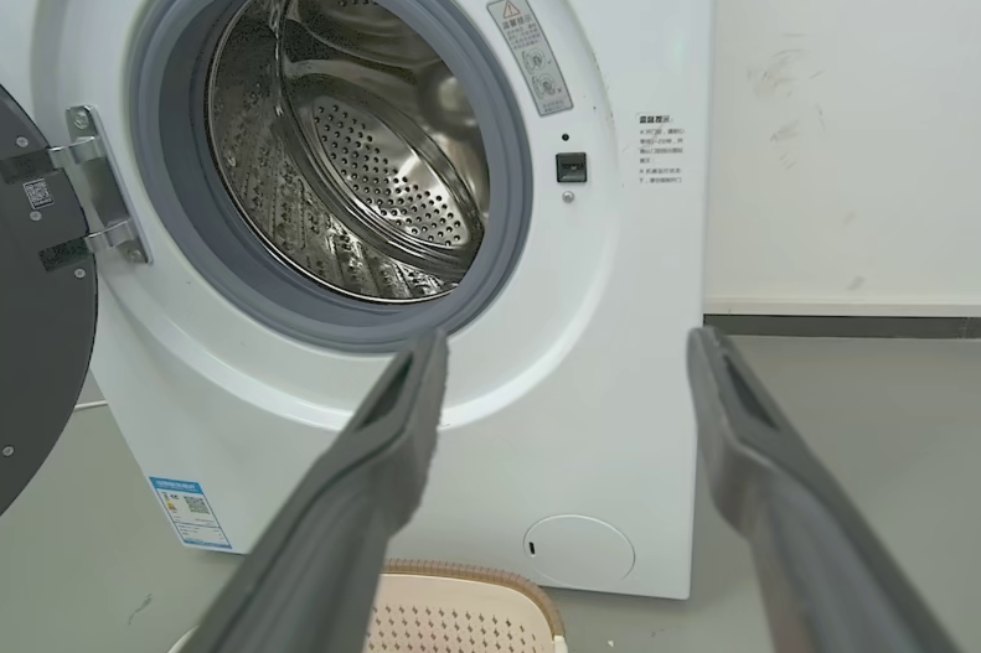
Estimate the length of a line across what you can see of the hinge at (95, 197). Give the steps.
True span ≈ 11.8 cm
Edges: (65, 116), (115, 249)
Span in pixels = √((115 − 65)² + (249 − 116)²) = 142 px
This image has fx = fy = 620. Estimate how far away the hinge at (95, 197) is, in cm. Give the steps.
Distance from the camera = focal length × true span / span in pixels = 620 × 11.8 / 142 = 51.5 cm
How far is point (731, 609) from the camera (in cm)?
66.5
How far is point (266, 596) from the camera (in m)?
0.069
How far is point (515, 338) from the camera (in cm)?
54.0
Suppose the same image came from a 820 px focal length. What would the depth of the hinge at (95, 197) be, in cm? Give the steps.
Distance from the camera = focal length × true span / span in pixels = 820 × 11.8 / 142 = 68.1 cm
